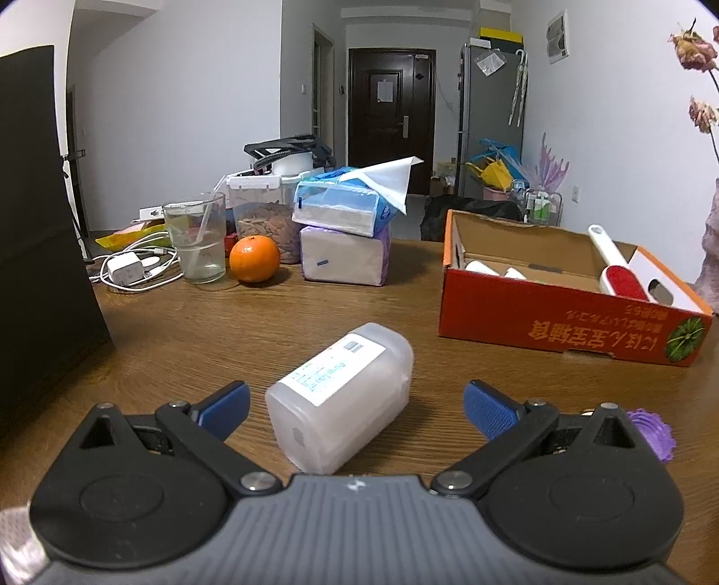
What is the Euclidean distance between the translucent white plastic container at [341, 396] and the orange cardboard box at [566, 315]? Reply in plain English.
distance from the translucent white plastic container at [341, 396] to the orange cardboard box at [566, 315] is roughly 8.6 inches

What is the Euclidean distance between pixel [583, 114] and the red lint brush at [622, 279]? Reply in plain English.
distance from pixel [583, 114] to the red lint brush at [622, 279] is roughly 64.3 inches

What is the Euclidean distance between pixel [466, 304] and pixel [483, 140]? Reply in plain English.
distance from pixel [466, 304] to pixel [483, 140] is roughly 97.0 inches

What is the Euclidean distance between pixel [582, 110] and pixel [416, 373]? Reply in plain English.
distance from pixel [582, 110] to pixel [416, 373] is roughly 74.6 inches

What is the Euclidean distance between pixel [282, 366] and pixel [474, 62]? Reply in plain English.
distance from pixel [282, 366] to pixel [474, 62] is roughly 117.1 inches

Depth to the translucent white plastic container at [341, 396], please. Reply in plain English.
From the lens, the translucent white plastic container at [341, 396] is about 6.5 inches away.

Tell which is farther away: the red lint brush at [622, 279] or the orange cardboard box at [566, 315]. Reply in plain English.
Out of the red lint brush at [622, 279] and the orange cardboard box at [566, 315], the one further from the camera is the red lint brush.

